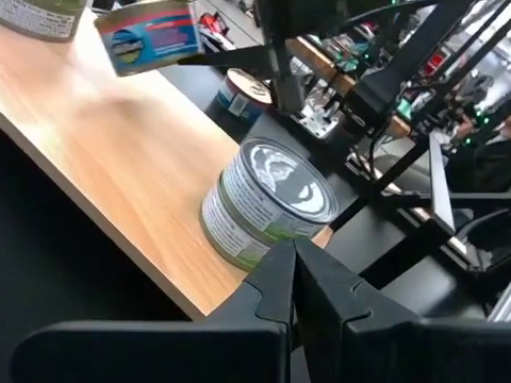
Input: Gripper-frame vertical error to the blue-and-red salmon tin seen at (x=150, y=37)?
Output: Up: 79 millimeters
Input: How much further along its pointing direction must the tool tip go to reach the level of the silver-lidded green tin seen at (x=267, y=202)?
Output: 107 millimeters
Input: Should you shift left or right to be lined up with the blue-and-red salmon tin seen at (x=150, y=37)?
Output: Left
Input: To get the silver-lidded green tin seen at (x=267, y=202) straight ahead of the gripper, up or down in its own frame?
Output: Down
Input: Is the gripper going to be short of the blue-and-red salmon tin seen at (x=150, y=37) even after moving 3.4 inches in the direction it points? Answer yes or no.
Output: Yes
